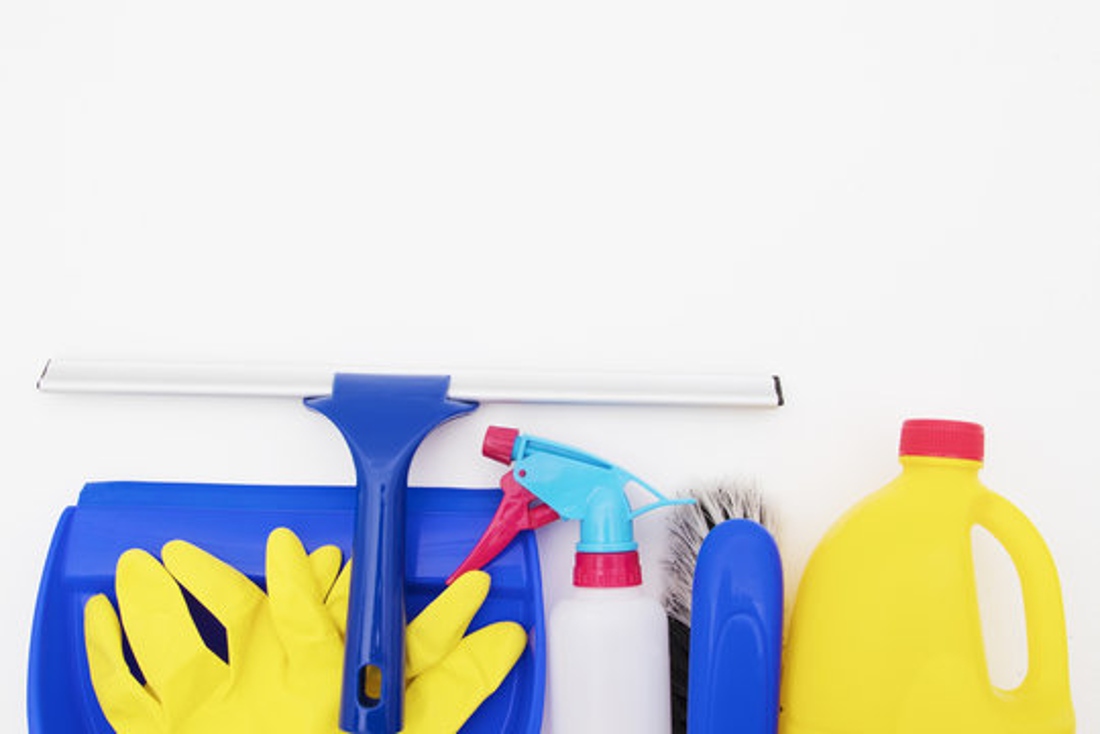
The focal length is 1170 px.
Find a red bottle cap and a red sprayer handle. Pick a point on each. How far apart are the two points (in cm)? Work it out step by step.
Red bottle cap: pixel (944, 439), depth ≈ 53.7 cm
Red sprayer handle: pixel (506, 525), depth ≈ 56.0 cm
Gap in the image plane ≈ 20.7 cm
Depth gap = 56.0 - 53.7 = 2.3 cm
Straight-line distance = sqrt(gap in the image plane^2 + depth gap^2) = sqrt(20.7^2 + 2.3^2) = 20.8 cm
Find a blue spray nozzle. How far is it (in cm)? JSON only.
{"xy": [561, 494], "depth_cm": 55.2}
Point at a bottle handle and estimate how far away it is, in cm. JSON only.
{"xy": [1033, 596], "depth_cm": 53.3}
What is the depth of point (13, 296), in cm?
59.7
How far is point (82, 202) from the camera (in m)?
0.60
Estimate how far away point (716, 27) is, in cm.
61.6
